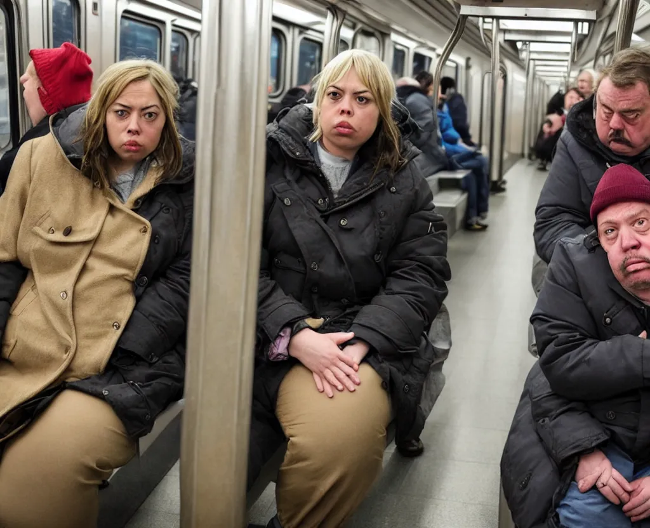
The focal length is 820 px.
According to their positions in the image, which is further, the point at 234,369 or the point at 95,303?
the point at 95,303

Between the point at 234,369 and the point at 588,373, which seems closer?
the point at 234,369

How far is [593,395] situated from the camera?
1.88m

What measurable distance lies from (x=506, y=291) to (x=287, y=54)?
3260 millimetres

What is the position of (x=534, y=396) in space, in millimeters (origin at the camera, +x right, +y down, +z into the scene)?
(528, 336, 2061)

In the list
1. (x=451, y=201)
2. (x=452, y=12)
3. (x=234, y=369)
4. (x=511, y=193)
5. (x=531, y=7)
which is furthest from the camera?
(x=511, y=193)

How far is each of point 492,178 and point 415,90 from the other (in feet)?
11.5

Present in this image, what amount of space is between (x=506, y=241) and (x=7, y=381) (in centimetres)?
584

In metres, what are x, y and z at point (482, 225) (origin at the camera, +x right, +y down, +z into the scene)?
(1.54, -0.38, 8.02)

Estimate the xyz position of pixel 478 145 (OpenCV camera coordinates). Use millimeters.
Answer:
(2427, -1867, 12875)

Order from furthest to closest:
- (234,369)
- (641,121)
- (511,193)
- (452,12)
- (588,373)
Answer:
(511,193), (452,12), (641,121), (588,373), (234,369)

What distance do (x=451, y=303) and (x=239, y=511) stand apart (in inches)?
149

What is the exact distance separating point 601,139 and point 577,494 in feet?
3.61

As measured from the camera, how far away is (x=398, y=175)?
2.39 m

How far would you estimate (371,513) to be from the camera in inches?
102

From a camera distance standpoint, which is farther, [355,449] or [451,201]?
[451,201]

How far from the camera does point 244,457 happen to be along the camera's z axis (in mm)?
1478

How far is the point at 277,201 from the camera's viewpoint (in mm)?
2291

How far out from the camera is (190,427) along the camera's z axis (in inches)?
56.8

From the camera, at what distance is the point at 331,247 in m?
2.27

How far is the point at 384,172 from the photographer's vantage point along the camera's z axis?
7.72 feet

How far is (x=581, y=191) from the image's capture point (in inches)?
101

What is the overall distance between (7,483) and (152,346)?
1.56 feet
